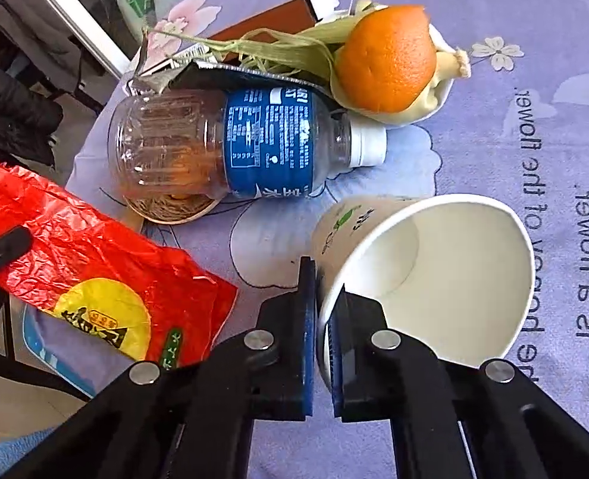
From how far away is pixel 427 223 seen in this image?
0.153 metres

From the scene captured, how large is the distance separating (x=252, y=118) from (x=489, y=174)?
13.7 centimetres

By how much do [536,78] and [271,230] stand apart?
209 mm

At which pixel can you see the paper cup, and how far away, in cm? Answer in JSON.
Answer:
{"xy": [420, 269], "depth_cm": 16.4}

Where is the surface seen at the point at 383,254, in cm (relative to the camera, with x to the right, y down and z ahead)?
(4.2, 0.8, 17.0)

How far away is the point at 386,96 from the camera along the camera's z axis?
15.9 centimetres

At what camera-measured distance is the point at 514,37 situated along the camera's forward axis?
0.211m

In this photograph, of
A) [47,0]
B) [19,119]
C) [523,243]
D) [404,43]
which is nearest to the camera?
[523,243]

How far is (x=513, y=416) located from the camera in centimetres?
5.6

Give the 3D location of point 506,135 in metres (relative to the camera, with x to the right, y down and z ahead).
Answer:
(0.129, -0.059, 0.189)

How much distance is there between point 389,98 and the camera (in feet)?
0.521

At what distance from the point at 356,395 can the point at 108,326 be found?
17.2 centimetres

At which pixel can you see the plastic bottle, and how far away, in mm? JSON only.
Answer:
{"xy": [229, 145], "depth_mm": 181}

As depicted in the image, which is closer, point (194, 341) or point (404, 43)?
point (404, 43)

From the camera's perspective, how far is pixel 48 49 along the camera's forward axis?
0.997 meters

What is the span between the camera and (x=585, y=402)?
0.122 meters

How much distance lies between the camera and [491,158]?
189 millimetres

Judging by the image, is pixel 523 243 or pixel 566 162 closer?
pixel 523 243

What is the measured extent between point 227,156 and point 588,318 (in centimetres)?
20.5
